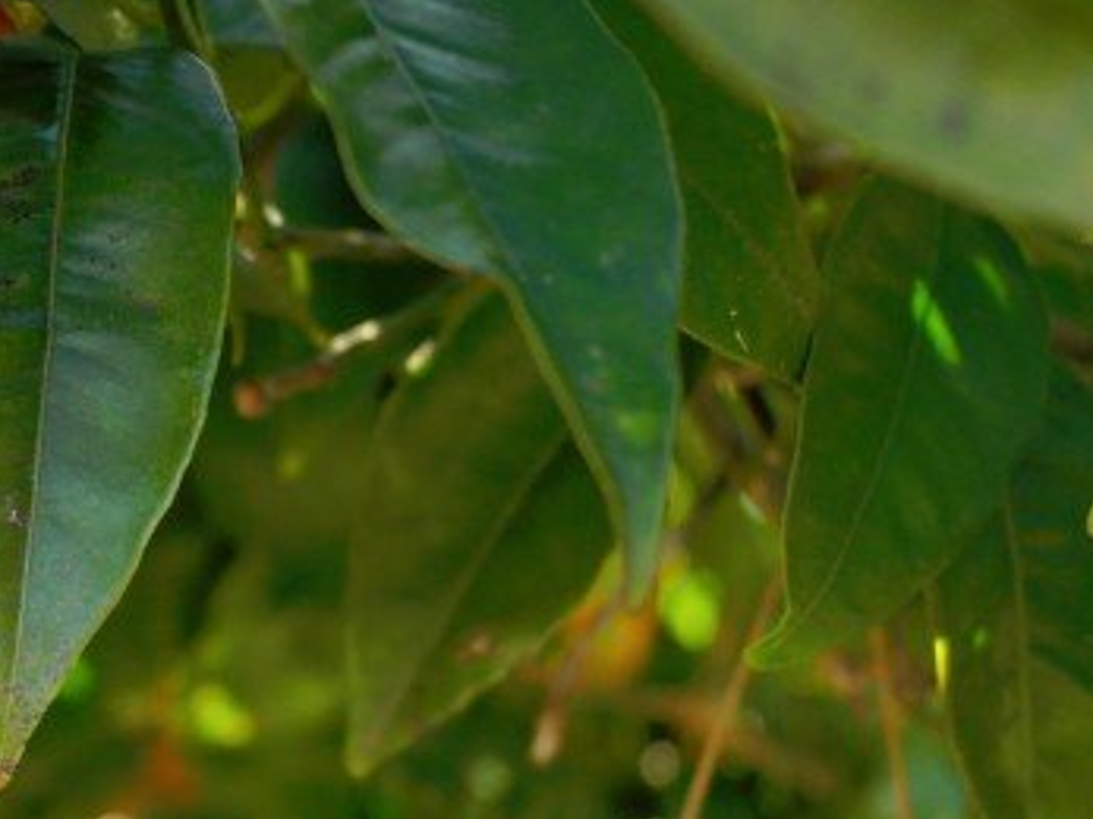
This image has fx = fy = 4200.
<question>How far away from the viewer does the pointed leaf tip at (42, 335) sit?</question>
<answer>Roughly 0.492 metres</answer>
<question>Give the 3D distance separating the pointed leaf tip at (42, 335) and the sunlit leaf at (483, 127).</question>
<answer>Roughly 0.062 metres</answer>
